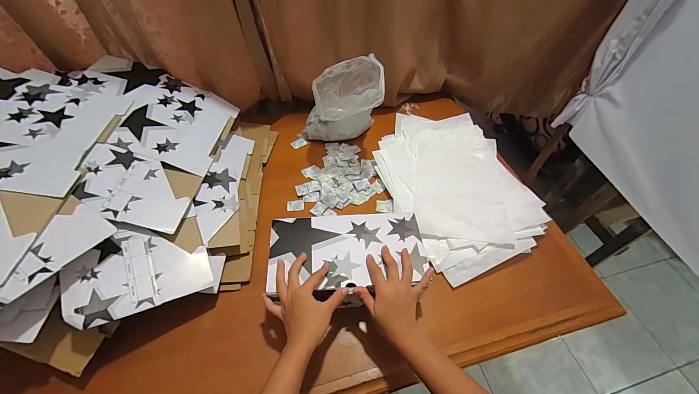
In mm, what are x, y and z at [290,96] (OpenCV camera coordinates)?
(-175, -297, 875)

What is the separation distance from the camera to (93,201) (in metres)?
0.504

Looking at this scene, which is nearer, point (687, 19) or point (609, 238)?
point (687, 19)

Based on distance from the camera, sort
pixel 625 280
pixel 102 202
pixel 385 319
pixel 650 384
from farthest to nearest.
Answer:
pixel 625 280 > pixel 650 384 > pixel 102 202 > pixel 385 319

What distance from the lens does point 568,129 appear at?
974 millimetres

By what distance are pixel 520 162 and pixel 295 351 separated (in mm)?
2014

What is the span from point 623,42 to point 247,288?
1101 millimetres

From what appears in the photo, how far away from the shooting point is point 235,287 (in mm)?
585

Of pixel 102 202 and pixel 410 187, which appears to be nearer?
pixel 102 202

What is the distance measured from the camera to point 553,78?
1009 mm

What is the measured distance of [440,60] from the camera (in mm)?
909

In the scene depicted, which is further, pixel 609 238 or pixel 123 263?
pixel 609 238

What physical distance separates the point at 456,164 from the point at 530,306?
1.232ft

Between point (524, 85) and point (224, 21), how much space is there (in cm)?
96.3

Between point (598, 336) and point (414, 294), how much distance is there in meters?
1.350

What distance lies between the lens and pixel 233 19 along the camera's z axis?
675 millimetres

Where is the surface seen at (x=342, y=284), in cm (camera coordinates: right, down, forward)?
(-1.1, 14.6, 49.8)

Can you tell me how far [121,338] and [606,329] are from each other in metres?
1.786

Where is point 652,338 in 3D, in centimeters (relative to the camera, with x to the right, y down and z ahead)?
(134.8, 62.6, 131.9)

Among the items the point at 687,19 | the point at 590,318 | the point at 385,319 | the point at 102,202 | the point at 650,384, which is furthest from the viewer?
the point at 650,384

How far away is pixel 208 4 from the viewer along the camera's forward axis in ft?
2.127

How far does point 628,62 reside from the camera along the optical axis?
808mm

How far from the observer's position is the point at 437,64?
91.4cm
